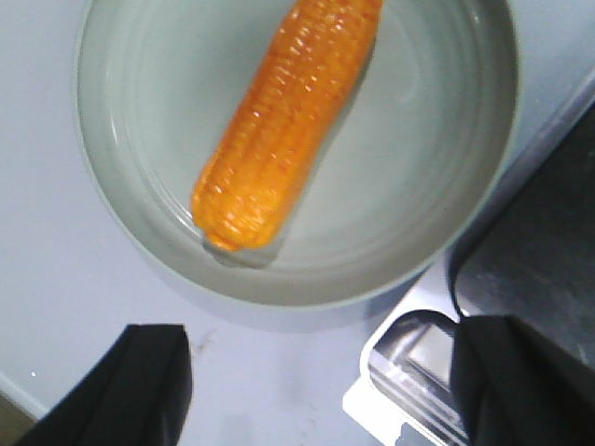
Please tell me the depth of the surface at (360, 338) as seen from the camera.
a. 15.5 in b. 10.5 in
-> b. 10.5 in
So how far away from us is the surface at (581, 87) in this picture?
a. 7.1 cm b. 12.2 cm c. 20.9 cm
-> c. 20.9 cm
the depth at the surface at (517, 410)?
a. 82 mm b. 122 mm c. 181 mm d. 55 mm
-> a. 82 mm
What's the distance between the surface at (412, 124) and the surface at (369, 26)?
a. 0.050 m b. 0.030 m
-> a. 0.050 m
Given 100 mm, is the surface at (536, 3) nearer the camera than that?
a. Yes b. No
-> b. No
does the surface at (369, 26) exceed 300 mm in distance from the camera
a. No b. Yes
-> a. No
